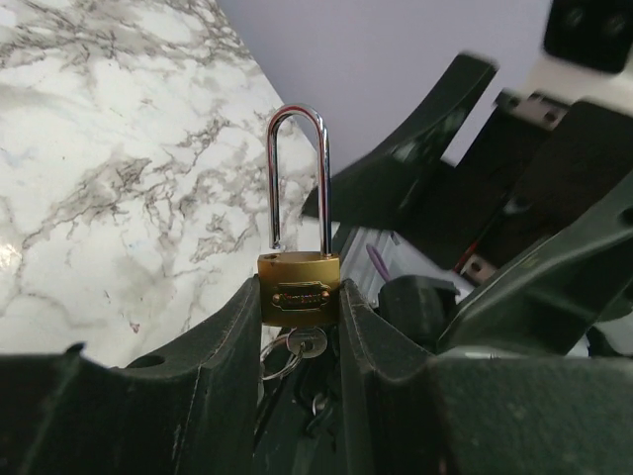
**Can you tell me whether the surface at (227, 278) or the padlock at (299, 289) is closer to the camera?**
The padlock at (299, 289).

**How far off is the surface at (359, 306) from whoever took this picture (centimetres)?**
Approximately 11.9 cm.

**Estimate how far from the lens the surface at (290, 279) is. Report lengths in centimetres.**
Approximately 13.9 cm.

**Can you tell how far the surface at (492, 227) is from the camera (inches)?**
Approximately 7.9 in.

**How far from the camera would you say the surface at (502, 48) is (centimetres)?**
Approximately 50.6 cm.

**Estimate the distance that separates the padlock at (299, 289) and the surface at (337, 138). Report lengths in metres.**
Approximately 0.533 m.

